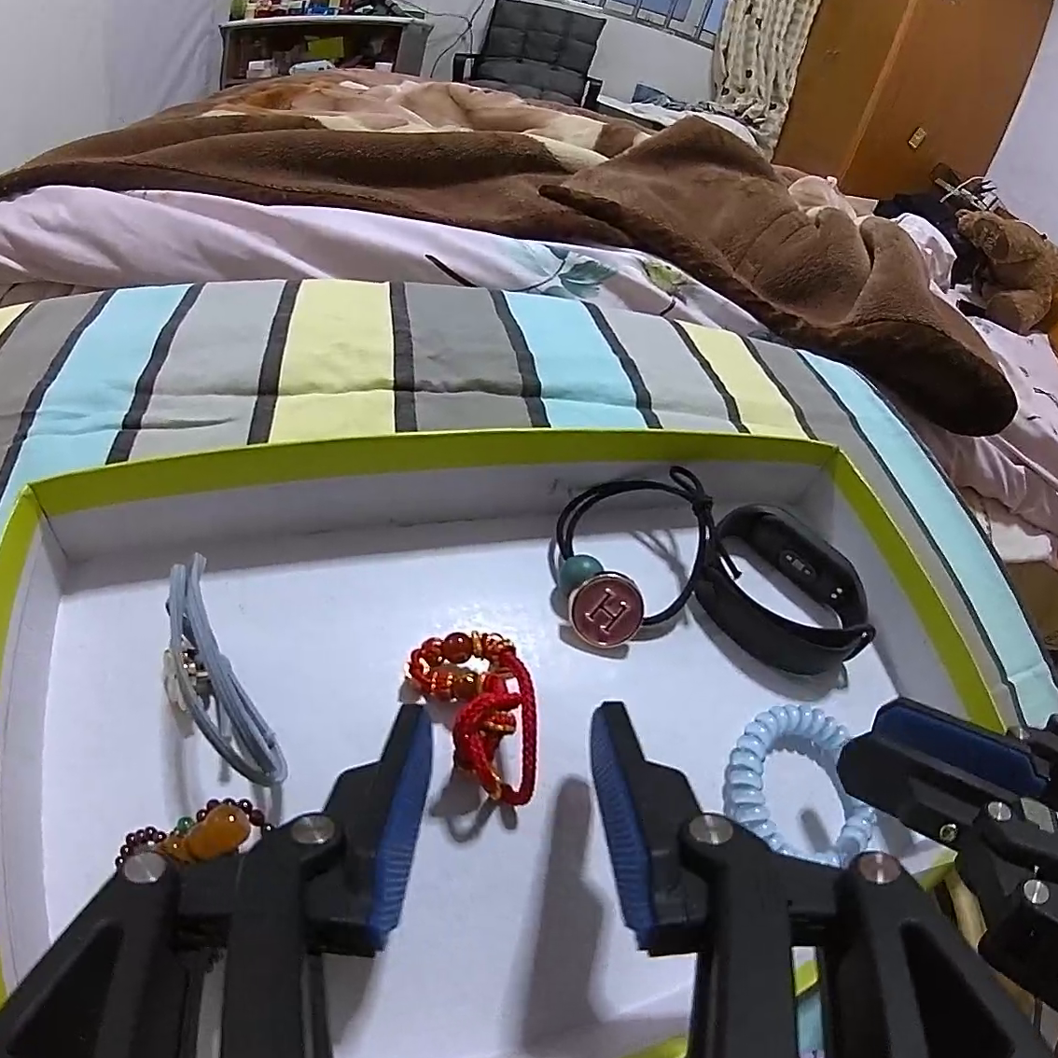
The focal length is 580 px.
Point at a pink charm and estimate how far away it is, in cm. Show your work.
Pixel: (602, 605)
Edge pixels: (573, 627), (639, 594)
Size in pixels = sqrt((639 - 573)^2 + (627 - 594)^2) = 74 px
Actual size ≈ 2.0 cm
Distance from the camera = focal length * actual size / size in pixels = 580 * 2.0 / 74 = 15.7 cm
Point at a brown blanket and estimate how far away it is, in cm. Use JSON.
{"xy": [374, 142], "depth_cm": 45.6}
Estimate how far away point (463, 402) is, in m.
0.21
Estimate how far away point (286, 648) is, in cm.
13.7
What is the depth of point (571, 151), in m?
0.56
